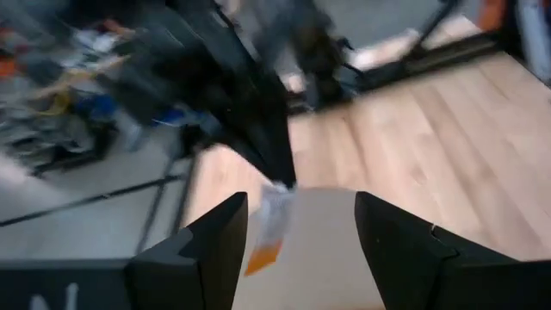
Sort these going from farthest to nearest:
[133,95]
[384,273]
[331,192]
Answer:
[331,192], [133,95], [384,273]

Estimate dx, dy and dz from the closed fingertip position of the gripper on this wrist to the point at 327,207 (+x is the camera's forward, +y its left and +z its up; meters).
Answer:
(0.381, -0.077, -0.068)

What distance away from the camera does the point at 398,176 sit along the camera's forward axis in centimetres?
47.6

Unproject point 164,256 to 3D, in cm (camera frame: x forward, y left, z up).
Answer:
(6.0, 2.5, -2.1)

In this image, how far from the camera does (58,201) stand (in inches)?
102.05

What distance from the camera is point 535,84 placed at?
19.28 inches

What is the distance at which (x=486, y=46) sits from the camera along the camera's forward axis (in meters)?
0.570

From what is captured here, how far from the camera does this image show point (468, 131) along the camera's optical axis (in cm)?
48.1

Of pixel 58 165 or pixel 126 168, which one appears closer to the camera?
pixel 126 168

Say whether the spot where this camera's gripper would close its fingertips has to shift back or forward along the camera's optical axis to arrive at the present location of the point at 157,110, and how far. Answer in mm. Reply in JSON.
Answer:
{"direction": "forward", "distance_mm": 64}

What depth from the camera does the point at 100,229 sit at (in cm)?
208.8

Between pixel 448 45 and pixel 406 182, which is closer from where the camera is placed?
pixel 406 182

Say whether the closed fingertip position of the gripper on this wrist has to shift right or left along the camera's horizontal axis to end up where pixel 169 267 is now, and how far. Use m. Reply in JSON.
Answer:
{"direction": "left", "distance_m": 0.031}

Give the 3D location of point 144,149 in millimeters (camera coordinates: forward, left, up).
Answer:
(2617, 1260, 77)

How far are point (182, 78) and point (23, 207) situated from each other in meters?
3.599

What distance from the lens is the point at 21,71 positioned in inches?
83.89

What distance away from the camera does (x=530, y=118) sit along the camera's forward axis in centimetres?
45.3

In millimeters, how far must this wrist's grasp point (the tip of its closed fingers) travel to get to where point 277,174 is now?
104

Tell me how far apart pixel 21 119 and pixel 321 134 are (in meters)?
2.918

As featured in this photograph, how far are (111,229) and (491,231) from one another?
7.514 feet

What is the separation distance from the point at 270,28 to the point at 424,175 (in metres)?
0.397

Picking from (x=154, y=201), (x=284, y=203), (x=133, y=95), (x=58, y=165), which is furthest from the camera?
(x=58, y=165)

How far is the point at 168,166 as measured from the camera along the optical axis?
7.455 feet

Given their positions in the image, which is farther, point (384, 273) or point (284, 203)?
point (284, 203)

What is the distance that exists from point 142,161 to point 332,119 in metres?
2.289

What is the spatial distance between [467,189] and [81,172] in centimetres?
326.5

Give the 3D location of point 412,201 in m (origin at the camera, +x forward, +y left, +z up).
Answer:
(0.439, -0.214, -0.070)
